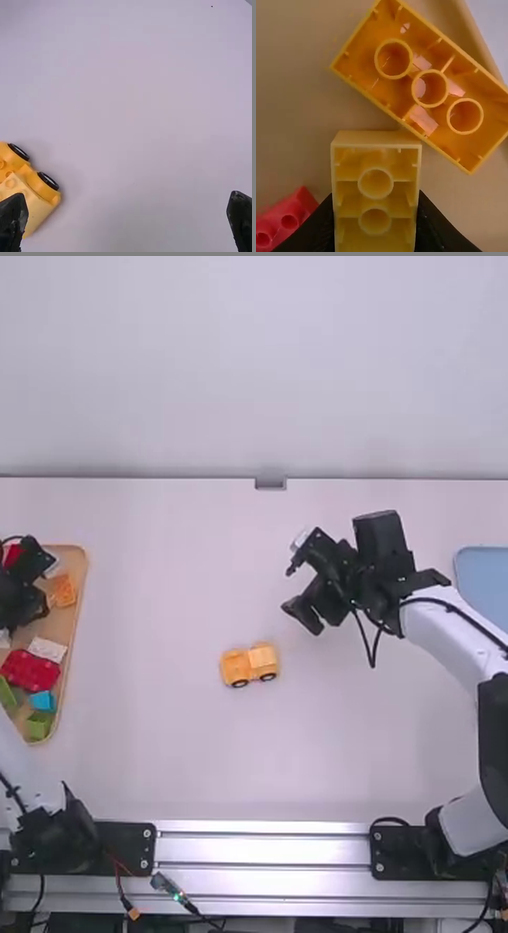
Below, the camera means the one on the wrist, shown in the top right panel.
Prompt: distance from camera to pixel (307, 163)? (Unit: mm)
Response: 99mm.

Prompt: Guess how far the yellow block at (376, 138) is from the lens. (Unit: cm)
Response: 8cm.

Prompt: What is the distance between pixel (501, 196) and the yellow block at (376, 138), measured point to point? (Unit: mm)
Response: 73mm.

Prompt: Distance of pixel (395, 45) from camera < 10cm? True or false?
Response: True.

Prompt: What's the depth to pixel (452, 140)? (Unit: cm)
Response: 8cm.

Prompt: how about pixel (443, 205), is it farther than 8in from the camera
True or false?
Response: False.

